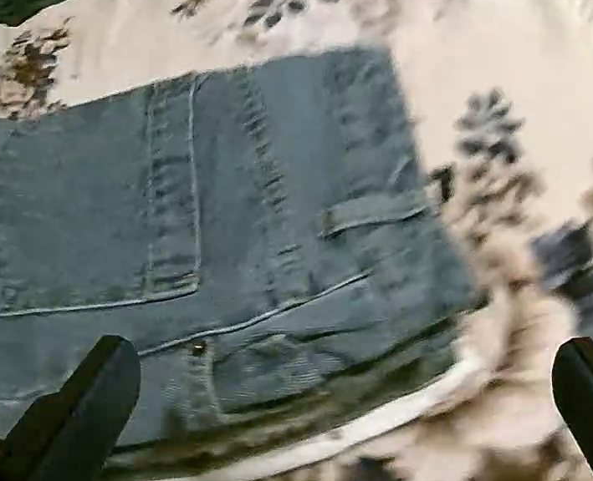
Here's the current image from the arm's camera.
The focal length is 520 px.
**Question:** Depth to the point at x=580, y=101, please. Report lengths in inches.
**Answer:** 18.0 inches

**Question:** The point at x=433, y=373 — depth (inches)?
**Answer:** 14.3 inches

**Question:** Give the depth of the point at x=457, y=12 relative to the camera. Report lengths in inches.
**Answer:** 22.0 inches

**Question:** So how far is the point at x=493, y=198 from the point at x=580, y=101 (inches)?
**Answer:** 5.9 inches

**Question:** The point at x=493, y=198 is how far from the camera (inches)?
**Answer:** 17.6 inches

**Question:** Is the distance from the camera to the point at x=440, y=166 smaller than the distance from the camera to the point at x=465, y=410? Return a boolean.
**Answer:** false

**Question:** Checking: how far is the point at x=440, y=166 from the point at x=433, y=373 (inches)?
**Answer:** 8.1 inches

